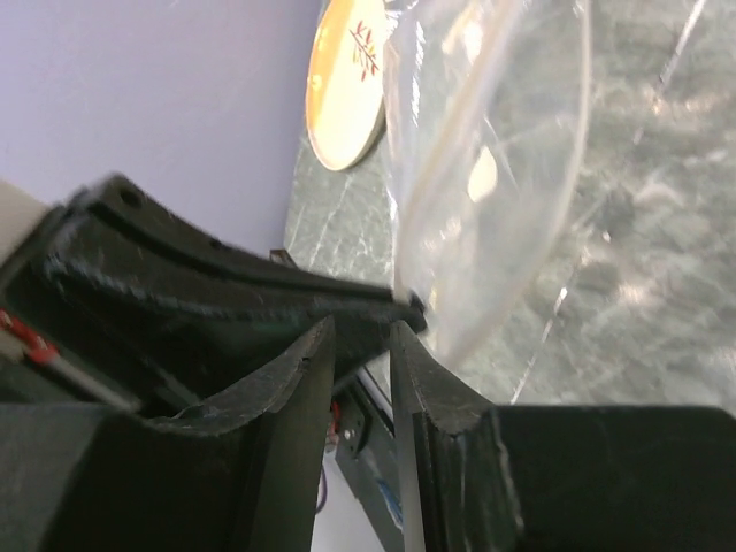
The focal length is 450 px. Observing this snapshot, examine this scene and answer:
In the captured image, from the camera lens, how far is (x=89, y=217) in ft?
0.430

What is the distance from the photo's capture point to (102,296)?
0.421ft

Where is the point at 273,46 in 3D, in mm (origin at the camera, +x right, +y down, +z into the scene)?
(-145, -317, 626)

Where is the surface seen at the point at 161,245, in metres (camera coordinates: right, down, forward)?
(-0.070, -0.009, 0.145)

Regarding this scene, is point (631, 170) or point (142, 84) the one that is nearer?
point (631, 170)

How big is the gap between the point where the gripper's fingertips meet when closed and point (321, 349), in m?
0.028

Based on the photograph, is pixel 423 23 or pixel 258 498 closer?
pixel 258 498

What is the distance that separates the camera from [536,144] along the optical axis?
0.279 m

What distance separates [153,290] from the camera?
131 mm

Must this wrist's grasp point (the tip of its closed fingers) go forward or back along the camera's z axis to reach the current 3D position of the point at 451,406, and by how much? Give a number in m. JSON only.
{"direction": "back", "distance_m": 0.072}

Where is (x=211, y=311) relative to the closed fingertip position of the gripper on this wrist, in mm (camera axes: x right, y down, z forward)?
(-46, -7, -10)

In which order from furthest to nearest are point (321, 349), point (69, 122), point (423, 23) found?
1. point (69, 122)
2. point (423, 23)
3. point (321, 349)

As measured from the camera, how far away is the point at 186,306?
135mm

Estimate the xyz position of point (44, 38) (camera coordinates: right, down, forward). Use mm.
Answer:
(-385, -272, 517)

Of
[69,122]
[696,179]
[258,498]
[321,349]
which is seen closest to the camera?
[258,498]

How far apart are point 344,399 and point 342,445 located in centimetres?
6.4

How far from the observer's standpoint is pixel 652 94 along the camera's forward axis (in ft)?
0.774

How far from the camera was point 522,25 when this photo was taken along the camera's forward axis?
28.7 centimetres

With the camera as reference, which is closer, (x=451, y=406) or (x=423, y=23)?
(x=451, y=406)

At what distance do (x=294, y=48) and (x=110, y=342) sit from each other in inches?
24.12

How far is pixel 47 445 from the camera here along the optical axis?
0.032 m

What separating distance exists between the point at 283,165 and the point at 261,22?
201 mm

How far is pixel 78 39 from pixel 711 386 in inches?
27.20

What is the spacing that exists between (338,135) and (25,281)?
46.3 cm

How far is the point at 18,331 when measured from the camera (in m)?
0.115

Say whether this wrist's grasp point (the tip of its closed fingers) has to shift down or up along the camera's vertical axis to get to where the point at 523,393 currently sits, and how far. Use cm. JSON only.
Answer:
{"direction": "down", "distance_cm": 6.6}

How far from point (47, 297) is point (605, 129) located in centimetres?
27.6
